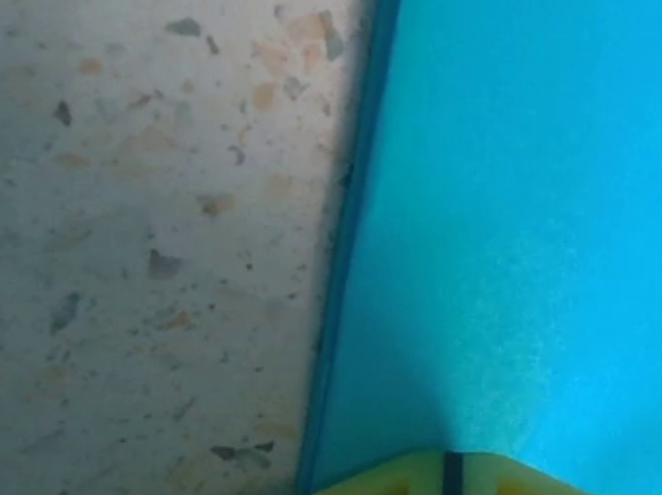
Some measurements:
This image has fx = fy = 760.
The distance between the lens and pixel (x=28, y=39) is six centimetres.
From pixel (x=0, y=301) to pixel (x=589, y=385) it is seven centimetres.
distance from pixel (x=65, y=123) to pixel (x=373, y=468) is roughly five centimetres
